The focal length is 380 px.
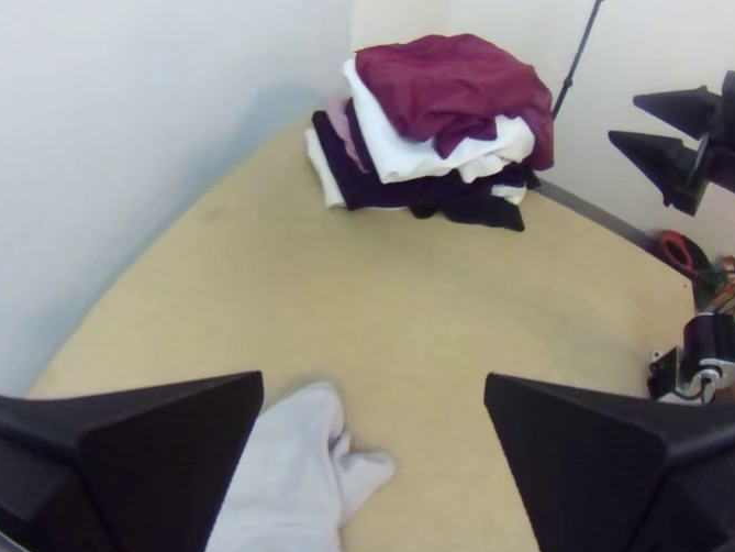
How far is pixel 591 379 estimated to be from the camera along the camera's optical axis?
0.373m

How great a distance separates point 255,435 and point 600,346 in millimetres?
404

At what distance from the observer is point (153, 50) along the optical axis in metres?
0.353

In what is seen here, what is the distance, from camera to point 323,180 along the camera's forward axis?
49.2cm

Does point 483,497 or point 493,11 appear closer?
point 483,497

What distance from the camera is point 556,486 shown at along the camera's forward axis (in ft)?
0.215

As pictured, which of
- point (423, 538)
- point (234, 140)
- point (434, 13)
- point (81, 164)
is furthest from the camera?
point (434, 13)

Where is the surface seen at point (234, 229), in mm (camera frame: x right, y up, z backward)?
(-169, 60, -460)

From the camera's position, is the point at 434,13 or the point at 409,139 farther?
the point at 434,13

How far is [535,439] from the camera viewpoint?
0.077m

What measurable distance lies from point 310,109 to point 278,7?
27.8 centimetres

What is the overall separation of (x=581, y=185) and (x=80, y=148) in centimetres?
191.7

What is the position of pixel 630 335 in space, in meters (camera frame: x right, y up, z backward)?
(0.351, -0.078, -0.414)

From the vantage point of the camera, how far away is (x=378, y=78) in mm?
401

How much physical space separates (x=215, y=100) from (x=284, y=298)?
13.49 inches

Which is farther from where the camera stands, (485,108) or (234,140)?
(234,140)

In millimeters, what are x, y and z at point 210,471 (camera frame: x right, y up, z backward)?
(-36, -44, -73)

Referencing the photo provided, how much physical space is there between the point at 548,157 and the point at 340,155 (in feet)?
0.964

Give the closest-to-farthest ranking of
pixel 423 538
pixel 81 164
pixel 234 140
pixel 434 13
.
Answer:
pixel 423 538, pixel 81 164, pixel 234 140, pixel 434 13

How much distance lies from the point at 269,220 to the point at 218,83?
247mm

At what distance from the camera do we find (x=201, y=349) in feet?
1.180

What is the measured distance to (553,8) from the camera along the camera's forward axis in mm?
1156

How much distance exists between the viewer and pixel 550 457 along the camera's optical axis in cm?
7.0
